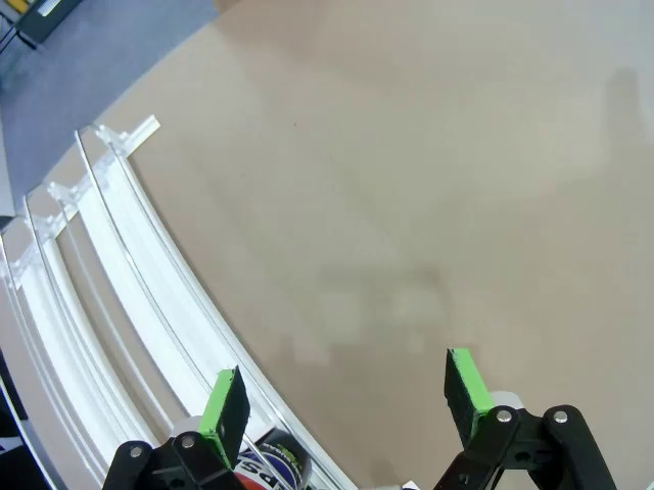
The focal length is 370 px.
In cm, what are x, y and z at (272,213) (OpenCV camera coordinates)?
(-4.4, -3.6, 26.0)

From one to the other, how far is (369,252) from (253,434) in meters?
0.152

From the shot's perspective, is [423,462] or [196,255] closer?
[423,462]

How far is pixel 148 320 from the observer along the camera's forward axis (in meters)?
0.260

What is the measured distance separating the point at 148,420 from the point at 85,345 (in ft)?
0.292

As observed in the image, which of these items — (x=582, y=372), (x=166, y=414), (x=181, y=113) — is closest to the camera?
(x=582, y=372)

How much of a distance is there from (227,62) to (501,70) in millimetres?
233

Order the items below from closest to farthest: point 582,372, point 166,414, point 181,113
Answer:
point 582,372 → point 166,414 → point 181,113

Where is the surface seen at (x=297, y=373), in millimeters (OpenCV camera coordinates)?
(-25, 74, 244)

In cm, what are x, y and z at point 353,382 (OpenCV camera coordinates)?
(1.3, 7.9, 23.9)

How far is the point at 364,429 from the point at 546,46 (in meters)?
0.347

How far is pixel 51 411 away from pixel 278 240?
29.3cm

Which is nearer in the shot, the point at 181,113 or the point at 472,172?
the point at 472,172

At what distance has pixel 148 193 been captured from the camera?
0.277 m

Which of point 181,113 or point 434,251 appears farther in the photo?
point 181,113

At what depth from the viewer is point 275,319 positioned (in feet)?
0.823

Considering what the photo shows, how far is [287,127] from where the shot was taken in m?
0.267

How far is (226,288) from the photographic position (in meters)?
0.258

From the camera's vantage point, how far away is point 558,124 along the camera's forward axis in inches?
9.40

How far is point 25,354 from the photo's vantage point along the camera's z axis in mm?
282

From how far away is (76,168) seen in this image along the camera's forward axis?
293 mm

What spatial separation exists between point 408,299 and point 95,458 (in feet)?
1.022

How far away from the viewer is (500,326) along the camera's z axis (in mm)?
230
